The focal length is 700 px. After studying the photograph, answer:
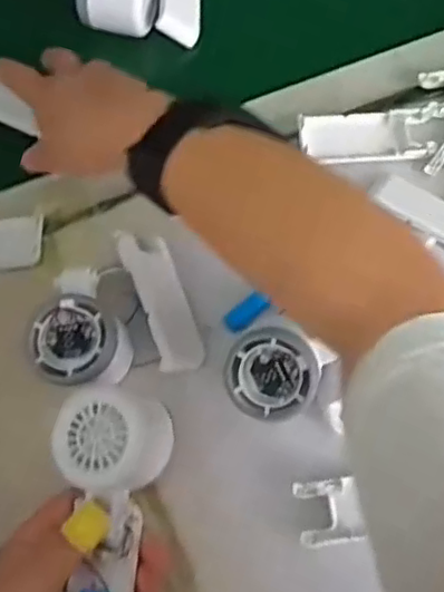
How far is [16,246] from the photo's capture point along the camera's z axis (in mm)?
500

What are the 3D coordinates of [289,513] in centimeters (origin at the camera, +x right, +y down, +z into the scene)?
(4.3, 13.6, 43.8)

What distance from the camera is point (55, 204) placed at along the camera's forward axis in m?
0.519

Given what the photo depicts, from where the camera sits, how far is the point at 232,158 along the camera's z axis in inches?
14.52

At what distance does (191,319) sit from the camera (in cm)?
48.1

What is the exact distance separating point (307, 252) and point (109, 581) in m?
0.211

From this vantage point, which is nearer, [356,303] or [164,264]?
[356,303]

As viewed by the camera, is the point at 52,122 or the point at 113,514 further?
the point at 52,122

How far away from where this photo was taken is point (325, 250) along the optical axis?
1.209 feet

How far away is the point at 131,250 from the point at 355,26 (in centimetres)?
58.9

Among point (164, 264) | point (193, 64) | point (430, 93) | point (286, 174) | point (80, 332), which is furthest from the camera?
point (193, 64)

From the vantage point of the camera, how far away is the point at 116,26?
55.8 centimetres

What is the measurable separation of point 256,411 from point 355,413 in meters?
0.153

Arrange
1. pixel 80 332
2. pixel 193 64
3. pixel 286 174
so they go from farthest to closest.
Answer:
pixel 193 64 > pixel 80 332 > pixel 286 174

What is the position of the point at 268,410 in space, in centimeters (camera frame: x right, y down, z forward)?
(2.9, 7.1, 43.1)

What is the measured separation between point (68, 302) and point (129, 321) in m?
0.056

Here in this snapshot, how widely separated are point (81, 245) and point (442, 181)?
273 mm

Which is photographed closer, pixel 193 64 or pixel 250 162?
pixel 250 162

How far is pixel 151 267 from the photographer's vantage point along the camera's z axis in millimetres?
483

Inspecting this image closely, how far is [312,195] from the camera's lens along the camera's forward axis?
1.197 feet

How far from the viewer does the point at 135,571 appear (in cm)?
39.8

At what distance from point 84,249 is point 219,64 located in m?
0.490

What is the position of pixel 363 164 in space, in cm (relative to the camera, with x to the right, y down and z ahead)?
(10.7, -10.0, 51.8)
